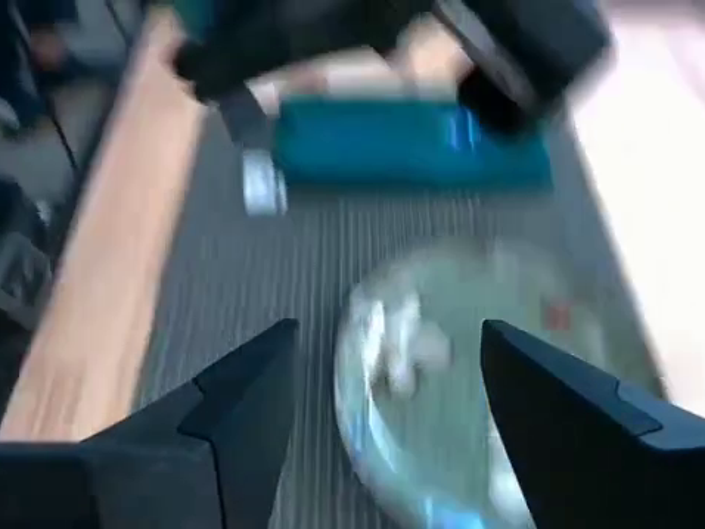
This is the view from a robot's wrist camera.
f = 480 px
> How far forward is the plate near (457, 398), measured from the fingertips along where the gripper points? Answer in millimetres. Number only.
176
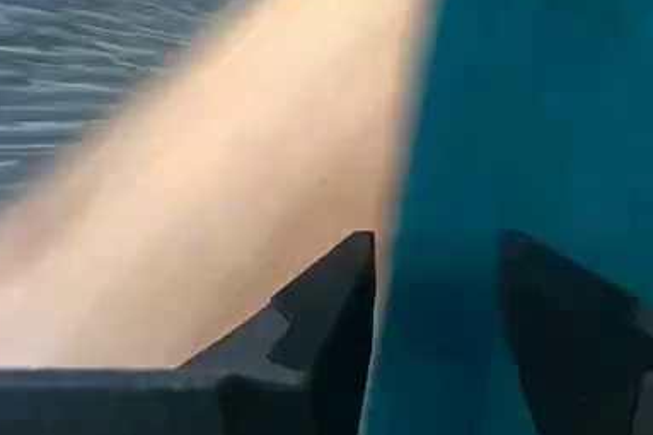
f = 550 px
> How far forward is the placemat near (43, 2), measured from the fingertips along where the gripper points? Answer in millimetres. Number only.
26
